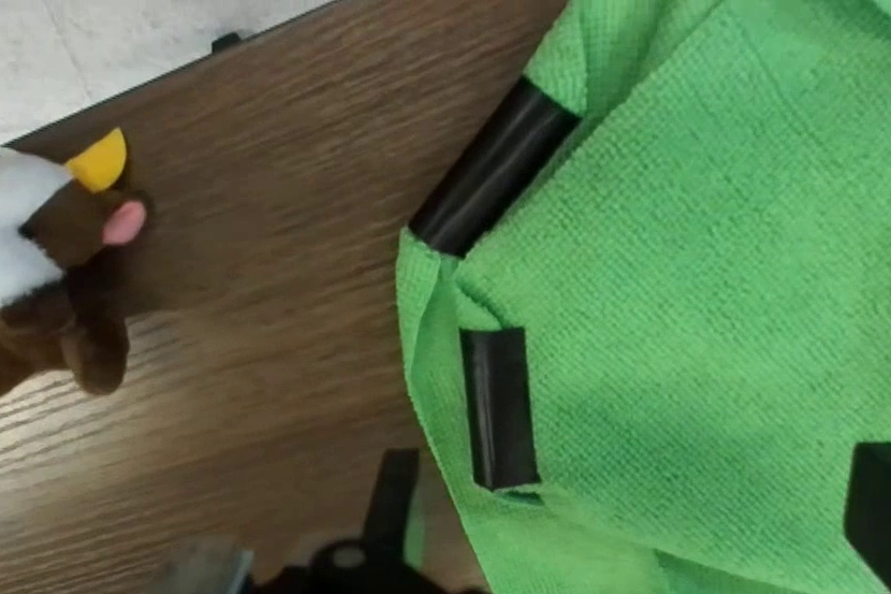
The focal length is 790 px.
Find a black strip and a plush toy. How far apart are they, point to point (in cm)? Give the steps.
Black strip: at (531, 121), depth ≈ 19.4 cm
Plush toy: at (30, 216), depth ≈ 19.7 cm
Difference in the image plane ≈ 12.7 cm
Depth difference = 19.7 - 19.4 = 0.3 cm
Total distance = sqrt(difference in the image plane^2 + depth difference^2) = sqrt(12.7^2 + 0.3^2) = 12.7 cm
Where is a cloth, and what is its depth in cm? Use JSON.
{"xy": [760, 264], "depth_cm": 20.9}
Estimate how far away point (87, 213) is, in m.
0.207
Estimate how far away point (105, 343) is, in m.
0.212
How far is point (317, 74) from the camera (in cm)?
20.3
